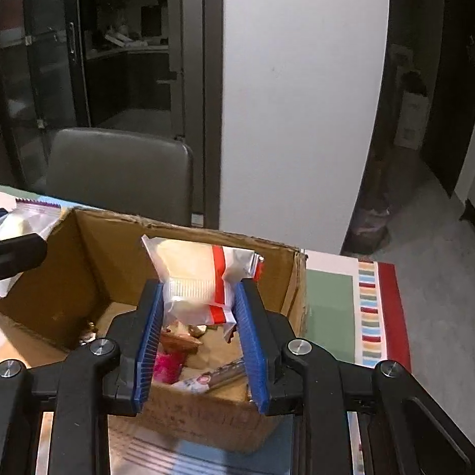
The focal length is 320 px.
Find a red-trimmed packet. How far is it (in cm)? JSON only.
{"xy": [199, 275], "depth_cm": 12.9}
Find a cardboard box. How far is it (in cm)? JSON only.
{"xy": [97, 266], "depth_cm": 34.9}
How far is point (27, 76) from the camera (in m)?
1.508
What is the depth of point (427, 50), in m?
2.271
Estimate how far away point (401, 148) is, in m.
2.754
